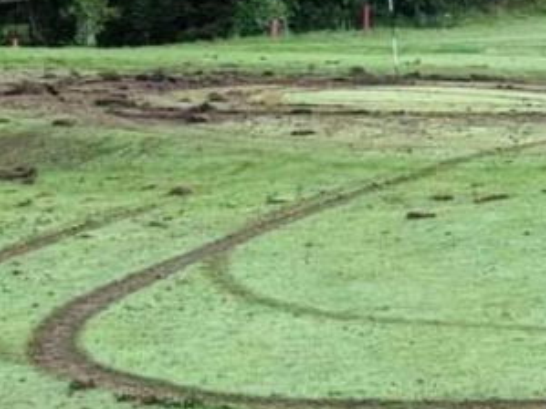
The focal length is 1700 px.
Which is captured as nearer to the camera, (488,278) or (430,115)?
(488,278)

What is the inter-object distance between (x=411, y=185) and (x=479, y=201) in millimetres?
1237

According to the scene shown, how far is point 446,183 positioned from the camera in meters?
15.2

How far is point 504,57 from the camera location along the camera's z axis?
2602 centimetres

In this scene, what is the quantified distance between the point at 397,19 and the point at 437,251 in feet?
90.4

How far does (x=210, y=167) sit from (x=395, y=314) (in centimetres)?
664

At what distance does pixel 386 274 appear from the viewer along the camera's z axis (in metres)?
11.6

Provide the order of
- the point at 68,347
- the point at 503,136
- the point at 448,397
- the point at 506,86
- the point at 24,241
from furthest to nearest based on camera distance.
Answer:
the point at 506,86, the point at 503,136, the point at 24,241, the point at 68,347, the point at 448,397

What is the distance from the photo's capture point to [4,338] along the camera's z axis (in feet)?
34.3

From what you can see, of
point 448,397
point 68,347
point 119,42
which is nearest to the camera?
point 448,397

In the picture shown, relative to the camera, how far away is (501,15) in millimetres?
40157

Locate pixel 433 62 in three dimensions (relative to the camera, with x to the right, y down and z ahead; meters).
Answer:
(2.35, -2.06, 24.88)

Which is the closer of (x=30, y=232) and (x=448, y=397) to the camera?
(x=448, y=397)

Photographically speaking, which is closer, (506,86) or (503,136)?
(503,136)

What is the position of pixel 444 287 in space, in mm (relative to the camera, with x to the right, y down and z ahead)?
(1116, 540, 11043)

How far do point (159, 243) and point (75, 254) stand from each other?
2.31 feet

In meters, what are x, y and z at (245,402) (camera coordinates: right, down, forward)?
(-0.14, 1.01, 8.62)

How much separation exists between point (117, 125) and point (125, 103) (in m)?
1.69

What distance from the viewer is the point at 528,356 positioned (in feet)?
29.9

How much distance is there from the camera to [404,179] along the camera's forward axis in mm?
15564

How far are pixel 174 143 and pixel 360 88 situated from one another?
14.8ft

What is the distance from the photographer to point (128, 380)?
9251 mm

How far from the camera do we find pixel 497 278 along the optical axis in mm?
11201
